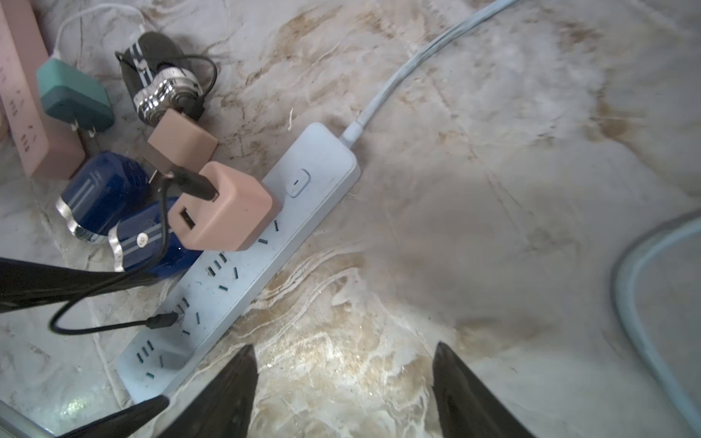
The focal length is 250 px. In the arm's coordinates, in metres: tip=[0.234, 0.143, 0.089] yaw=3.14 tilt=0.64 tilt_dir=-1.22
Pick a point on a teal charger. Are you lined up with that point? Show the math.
Teal charger: pixel (74, 96)
Going straight down, the gripper lands at: (374, 311)
Offset right in the image ≈ -0.257 m
Offset up in the image ≈ 0.164 m
Image right, in the arm's axes = (cos(yaw), sin(yaw)) = (cos(3.14), sin(3.14)) = (-1.000, 0.002)
Image up, in the arm's axes = (-sin(yaw), cos(yaw)) = (-0.002, -1.000)
Move = offset right × image right + offset up × image up = -0.257 × (-1.000, 0.002) + 0.164 × (-0.002, -1.000) = (0.257, -0.165) m
Goal = tip + move = (0.234, 0.143) + (0.257, -0.165) = (0.491, -0.022) m
Distance to move = √(0.257² + (-0.165)²) = 0.305 m
Lined up (within 0.02 m)? 0.305 ≥ 0.02, so no
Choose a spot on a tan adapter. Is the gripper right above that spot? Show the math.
Tan adapter: pixel (183, 145)
Going straight down, the gripper lands at: (374, 311)
Offset right in the image ≈ -0.143 m
Offset up in the image ≈ 0.115 m
Image right, in the arm's axes = (cos(yaw), sin(yaw)) = (cos(3.14), sin(3.14)) = (-1.000, 0.002)
Image up, in the arm's axes = (-sin(yaw), cos(yaw)) = (-0.002, -1.000)
Move = offset right × image right + offset up × image up = -0.143 × (-1.000, 0.002) + 0.115 × (-0.002, -1.000) = (0.143, -0.115) m
Goal = tip + move = (0.234, 0.143) + (0.143, -0.115) = (0.377, 0.028) m
Distance to move = √(0.143² + (-0.115)²) = 0.184 m
Lined up (within 0.02 m)? 0.184 ≥ 0.02, so no
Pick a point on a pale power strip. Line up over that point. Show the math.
Pale power strip: pixel (315, 174)
Going straight down, the gripper lands at: (374, 311)
Offset right in the image ≈ -0.033 m
Offset up in the image ≈ 0.085 m
Image right, in the arm's axes = (cos(yaw), sin(yaw)) = (cos(3.14), sin(3.14)) = (-1.000, 0.002)
Image up, in the arm's axes = (-sin(yaw), cos(yaw)) = (-0.002, -1.000)
Move = offset right × image right + offset up × image up = -0.033 × (-1.000, 0.002) + 0.085 × (-0.002, -1.000) = (0.033, -0.085) m
Goal = tip + move = (0.234, 0.143) + (0.033, -0.085) = (0.267, 0.058) m
Distance to move = √(0.033² + (-0.085)²) = 0.091 m
Lined up already (within 0.02 m)? 0.091 ≥ 0.02, so no
